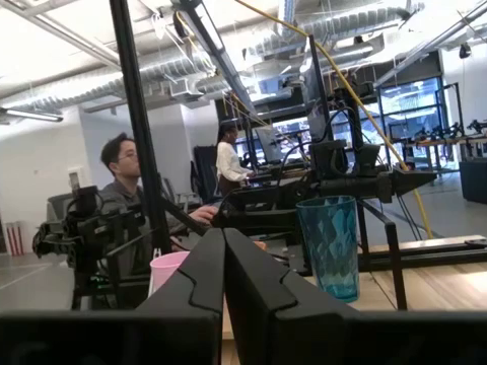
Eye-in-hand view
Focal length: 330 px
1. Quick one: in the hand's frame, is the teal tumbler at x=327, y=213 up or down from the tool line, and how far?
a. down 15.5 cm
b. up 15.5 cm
a. down 15.5 cm
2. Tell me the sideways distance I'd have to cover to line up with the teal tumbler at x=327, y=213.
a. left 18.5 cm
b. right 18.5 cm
b. right 18.5 cm
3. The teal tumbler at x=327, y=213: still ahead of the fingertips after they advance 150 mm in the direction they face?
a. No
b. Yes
b. Yes
